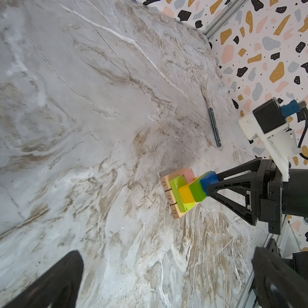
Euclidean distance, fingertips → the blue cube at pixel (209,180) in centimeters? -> The blue cube at pixel (209,180) is 20.3 centimetres away.
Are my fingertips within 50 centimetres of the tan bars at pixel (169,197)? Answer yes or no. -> yes
